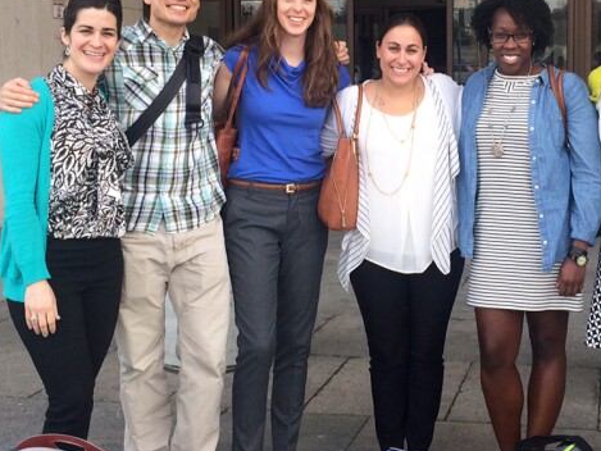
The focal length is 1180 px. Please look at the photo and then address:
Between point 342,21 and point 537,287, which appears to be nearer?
point 537,287

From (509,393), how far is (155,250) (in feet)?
4.76

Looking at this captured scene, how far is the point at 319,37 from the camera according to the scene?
14.2 feet

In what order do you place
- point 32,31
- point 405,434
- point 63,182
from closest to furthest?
1. point 63,182
2. point 405,434
3. point 32,31

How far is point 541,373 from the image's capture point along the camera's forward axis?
14.6 feet

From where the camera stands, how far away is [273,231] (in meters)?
4.38

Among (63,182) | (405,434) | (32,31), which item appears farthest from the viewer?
(32,31)

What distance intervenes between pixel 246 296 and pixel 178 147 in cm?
62

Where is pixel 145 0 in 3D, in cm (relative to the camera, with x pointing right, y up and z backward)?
(-55, 81, -431)

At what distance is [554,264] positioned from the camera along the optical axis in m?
4.24

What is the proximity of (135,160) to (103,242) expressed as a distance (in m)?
0.34

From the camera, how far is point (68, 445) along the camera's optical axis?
3928 mm

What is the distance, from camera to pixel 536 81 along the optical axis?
425 cm

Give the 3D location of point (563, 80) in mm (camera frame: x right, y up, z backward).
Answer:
(953, 530, -4223)

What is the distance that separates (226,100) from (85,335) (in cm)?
98

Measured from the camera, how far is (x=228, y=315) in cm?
445

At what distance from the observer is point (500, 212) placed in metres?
4.29

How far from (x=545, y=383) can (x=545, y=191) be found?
0.78 m

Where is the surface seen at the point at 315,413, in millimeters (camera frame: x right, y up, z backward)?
(75, -917, -5743)

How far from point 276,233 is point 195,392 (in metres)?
0.66

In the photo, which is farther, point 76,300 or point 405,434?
point 405,434

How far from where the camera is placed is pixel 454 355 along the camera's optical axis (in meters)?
6.81
